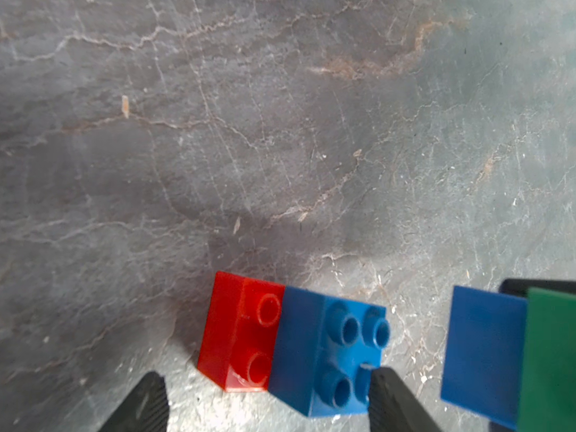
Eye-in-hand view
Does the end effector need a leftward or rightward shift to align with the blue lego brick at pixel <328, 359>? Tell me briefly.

From what I can see, right.

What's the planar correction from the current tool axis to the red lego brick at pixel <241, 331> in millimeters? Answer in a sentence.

Shift 7 mm to the left and 2 mm up.

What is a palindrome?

A palindrome is a word or phrase that reads the same forwards and backwards.

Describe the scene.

A red studded toy brick and a blue one sit side by side between dark gripper fingers at the bottom of the view. The surface beneath is dark grey, worn and covered in pale cracks and scratches. Blue and green blocks are partly visible at the right edge.

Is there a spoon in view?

No, there isn't one.

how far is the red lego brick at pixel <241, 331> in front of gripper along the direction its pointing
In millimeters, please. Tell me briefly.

About 18 mm, forward only.

